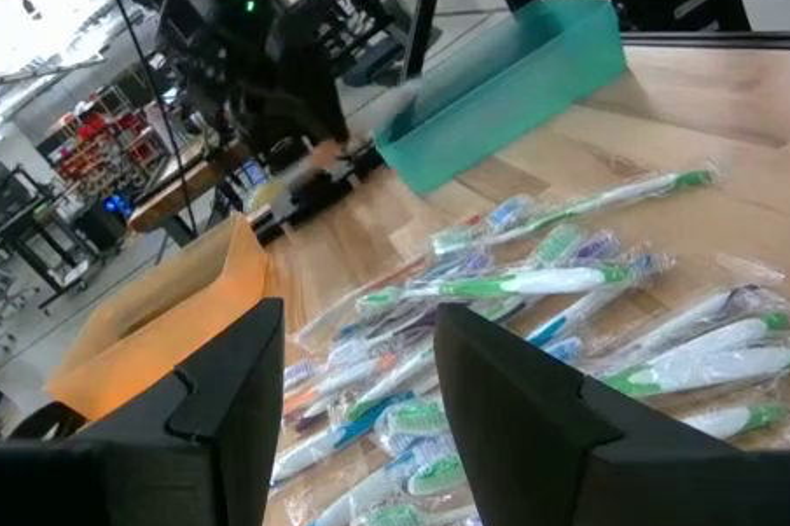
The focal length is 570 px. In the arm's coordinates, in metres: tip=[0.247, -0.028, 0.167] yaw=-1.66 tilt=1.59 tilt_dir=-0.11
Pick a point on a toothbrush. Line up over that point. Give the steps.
Toothbrush: at (745, 331)
Going straight down, the gripper lands: below the image
Gap right in the image: about 0.110 m
Gap up in the image: about 0.124 m
Image right, in the arm's axes = (cos(yaw), sin(yaw)) = (cos(-1.66), sin(-1.66)) = (-0.089, -0.996)
Image up, in the arm's axes = (-sin(yaw), cos(yaw)) = (0.996, -0.089)
Move = gap right * image right + gap up * image up = 0.110 * (-0.089, -0.996) + 0.124 * (0.996, -0.089) = (0.114, -0.121) m
Goal = tip + move = (0.247, -0.028) + (0.114, -0.121) = (0.361, -0.149) m
Length of the move = sqrt(0.114^2 + (-0.121)^2) = 0.166 m
Lined up before the move (within 0.02 m)? 0.166 >= 0.02, so no
